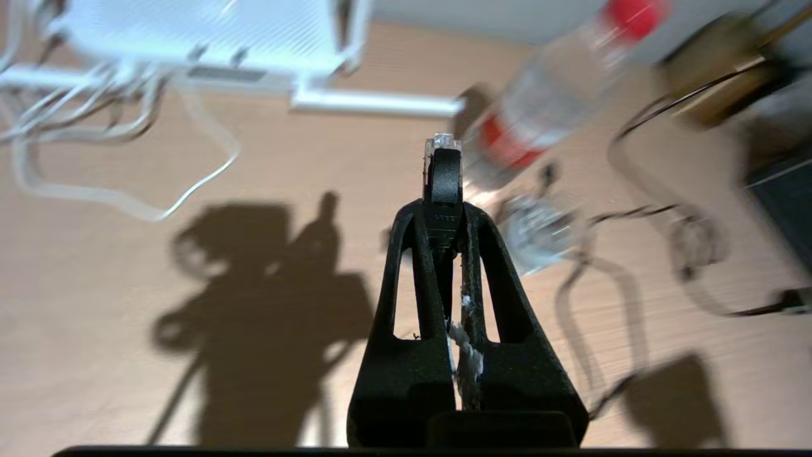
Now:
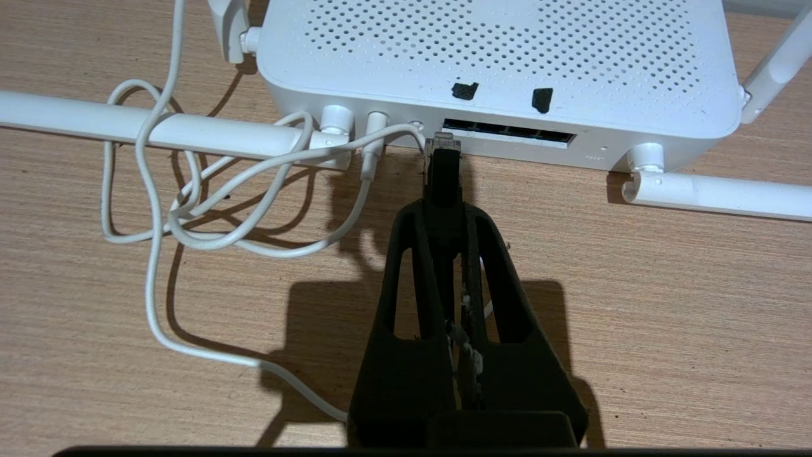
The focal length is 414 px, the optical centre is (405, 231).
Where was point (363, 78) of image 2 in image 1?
[140, 41]
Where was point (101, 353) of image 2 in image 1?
out of view
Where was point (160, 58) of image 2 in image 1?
out of view
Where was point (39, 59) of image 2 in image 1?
out of view
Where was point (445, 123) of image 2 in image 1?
[193, 68]
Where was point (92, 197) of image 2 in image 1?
out of view
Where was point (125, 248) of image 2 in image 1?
out of view
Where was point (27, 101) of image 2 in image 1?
out of view
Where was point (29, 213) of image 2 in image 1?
out of view
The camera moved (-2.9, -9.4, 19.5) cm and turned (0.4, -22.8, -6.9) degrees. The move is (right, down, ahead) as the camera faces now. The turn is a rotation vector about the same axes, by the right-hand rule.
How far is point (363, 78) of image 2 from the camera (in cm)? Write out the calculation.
In image 1: (140, 41)
Lens distortion: small
Without the rotation = (140, 41) rotated by (-0.4, 22.8, 6.9) degrees = (353, 53)
Shift in y = 53 − 78 = -25 px
Pixels from centre = 53 − 231 = -178 px
Depth = (focal length × move down − pixels from centre × move ahead) / shift = (414 × (-9.4) − (-178) × 19.5) / (-25) = (-3891.6 − (-3471)) / (-25) = -420.6 / (-25) = 16.8 cm
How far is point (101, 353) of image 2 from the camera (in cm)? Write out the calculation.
In image 1: out of view, so can't triangulate
Estimated depth ≈ 15.7 cm
